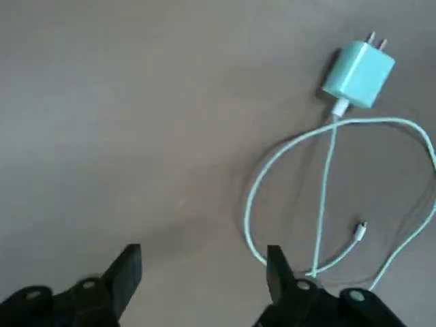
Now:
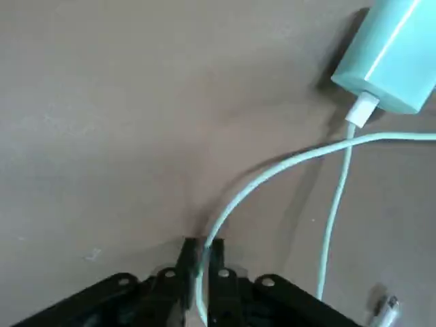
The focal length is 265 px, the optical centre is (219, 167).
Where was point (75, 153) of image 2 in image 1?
[170, 139]
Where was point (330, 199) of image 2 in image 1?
[323, 160]
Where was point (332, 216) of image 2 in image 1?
[325, 171]
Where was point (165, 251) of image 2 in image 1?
[224, 198]
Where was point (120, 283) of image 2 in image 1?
on the gripper
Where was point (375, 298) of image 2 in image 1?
[353, 223]
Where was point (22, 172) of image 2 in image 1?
[137, 152]
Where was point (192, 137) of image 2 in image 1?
[241, 126]
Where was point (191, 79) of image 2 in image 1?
[240, 91]
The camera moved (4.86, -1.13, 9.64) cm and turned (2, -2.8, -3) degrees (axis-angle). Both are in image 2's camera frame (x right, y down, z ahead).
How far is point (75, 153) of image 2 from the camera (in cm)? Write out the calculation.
Match in image 1: (170, 139)
Lens distortion: small
Corrected for the turn = (170, 139) rotated by (-2, 2.8, 3) degrees = (185, 146)
Disparity in x = 185 - 75 = 110 px
Pixels from centre = 185 - 219 = -34 px
Depth = (focal length × move right - pixels from centre × move ahead) / disparity = (265 × 4.86 - (-34) × 9.64) / 110 = (1287.9 - (-327.76)) / 110 = 1615.66 / 110 = 14.7 cm
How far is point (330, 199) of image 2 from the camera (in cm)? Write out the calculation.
Match in image 1: (323, 160)
Lens distortion: small
Corrected for the turn = (323, 160) rotated by (-2, 2.8, 3) degrees = (338, 175)
Disparity in y = 175 - 199 = -24 px
Pixels from centre = 175 - 167 = 8 px
Depth = (focal length × move down - pixels from centre × move ahead) / disparity = (265 × (-1.13) - 8 × 9.64) / (-24) = (-299.45 - 77.12) / (-24) = -376.57 / (-24) = 15.7 cm
